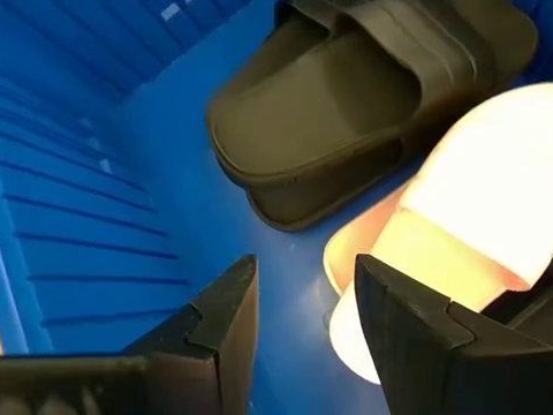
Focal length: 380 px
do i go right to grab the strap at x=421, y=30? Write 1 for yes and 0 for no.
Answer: 1
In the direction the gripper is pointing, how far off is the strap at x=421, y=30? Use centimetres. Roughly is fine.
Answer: For the fingertips to be even with the strap at x=421, y=30, the arm must advance 19 centimetres.
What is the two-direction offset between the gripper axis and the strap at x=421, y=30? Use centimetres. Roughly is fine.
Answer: In gripper coordinates, pointing the fingers straight at the strap at x=421, y=30 calls for a shift of 9 centimetres to the right and 8 centimetres up.
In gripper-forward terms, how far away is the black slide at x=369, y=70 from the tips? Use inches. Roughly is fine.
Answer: In the pointing direction, the distance still to close between the jaws and the black slide at x=369, y=70 is 8 inches.
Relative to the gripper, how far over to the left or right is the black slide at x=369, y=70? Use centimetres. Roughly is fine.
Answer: To line the gripper up with the black slide at x=369, y=70, it needs to move 6 centimetres to the right.
